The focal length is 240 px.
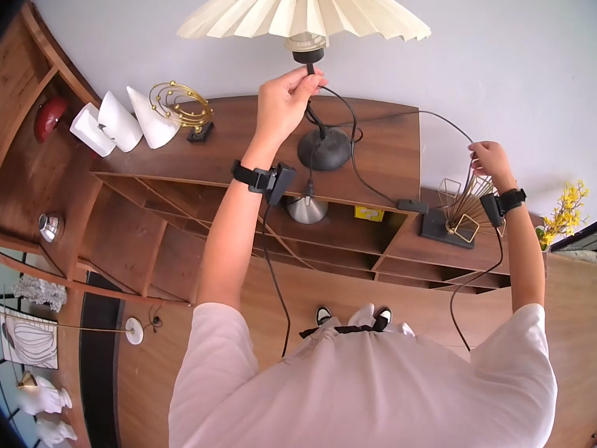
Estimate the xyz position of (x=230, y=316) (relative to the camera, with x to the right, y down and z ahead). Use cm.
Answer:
(-9.5, 12.6, 30.6)

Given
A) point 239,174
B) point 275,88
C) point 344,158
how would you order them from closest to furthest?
1. point 275,88
2. point 239,174
3. point 344,158

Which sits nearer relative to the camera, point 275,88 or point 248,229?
point 275,88

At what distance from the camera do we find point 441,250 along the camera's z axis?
744 millimetres

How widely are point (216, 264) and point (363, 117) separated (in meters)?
0.443

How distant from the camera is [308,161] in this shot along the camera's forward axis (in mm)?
475

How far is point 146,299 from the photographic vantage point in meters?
1.726

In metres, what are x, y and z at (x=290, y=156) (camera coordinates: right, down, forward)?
(-0.018, -0.138, 0.484)

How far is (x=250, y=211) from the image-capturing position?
1.167ft

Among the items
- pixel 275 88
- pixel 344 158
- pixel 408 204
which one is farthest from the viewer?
pixel 344 158

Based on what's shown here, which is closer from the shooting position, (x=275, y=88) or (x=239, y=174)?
(x=275, y=88)

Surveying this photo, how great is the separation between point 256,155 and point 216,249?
0.145 m

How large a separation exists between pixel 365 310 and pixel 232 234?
41.1 centimetres

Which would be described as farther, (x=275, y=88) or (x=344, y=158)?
(x=344, y=158)

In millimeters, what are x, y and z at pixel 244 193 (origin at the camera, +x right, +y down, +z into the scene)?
(-79, -44, 341)

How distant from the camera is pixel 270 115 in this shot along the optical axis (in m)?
0.311

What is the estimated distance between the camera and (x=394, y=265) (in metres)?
1.206

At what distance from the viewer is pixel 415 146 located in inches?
18.07

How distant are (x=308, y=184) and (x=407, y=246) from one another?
0.482m

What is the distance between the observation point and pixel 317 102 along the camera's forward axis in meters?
0.568

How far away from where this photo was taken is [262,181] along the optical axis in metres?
0.350

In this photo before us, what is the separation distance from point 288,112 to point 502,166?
0.415 meters

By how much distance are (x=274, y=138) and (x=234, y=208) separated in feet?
0.377
